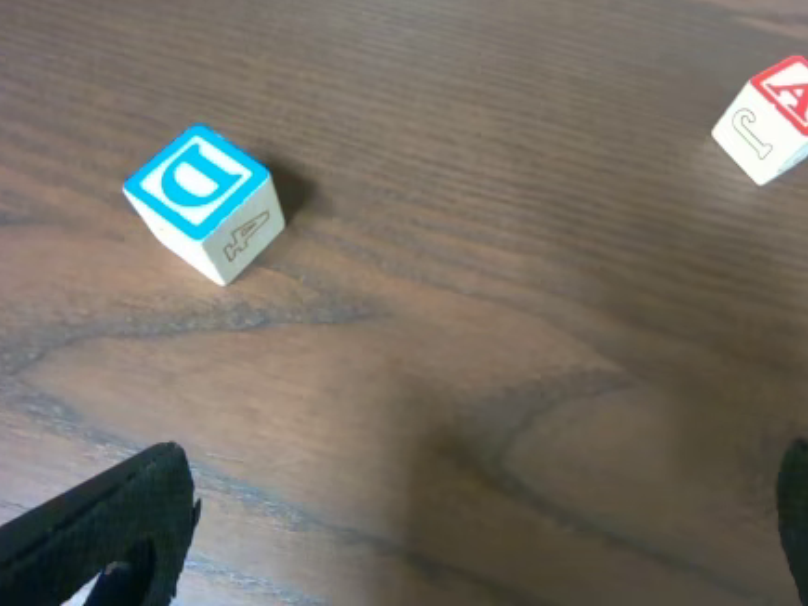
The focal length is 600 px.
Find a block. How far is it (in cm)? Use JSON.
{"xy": [203, 196], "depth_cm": 16.6}
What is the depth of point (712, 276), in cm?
20.9
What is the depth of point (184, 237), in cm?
16.3
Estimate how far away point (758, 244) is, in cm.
21.8
